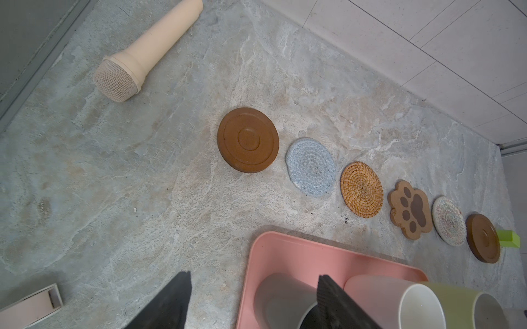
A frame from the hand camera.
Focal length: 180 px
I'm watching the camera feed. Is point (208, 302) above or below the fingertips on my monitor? Below
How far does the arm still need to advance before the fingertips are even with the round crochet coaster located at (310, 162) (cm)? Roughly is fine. About 25 centimeters
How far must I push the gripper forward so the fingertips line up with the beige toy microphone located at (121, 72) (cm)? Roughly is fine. About 21 centimeters
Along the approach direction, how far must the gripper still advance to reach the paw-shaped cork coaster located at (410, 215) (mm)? About 249 millimeters
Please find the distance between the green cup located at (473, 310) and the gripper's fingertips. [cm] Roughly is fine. About 33 centimeters
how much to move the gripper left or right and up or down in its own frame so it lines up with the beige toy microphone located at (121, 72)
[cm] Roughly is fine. Left by 17 centimeters / up by 9 centimeters
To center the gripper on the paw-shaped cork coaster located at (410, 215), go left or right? Right
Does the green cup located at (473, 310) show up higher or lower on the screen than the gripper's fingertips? Lower
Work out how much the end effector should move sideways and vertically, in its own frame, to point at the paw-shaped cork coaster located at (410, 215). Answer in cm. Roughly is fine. Right by 33 centimeters / down by 17 centimeters
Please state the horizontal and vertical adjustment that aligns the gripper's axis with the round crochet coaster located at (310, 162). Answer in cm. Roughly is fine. Right by 10 centimeters / down by 5 centimeters
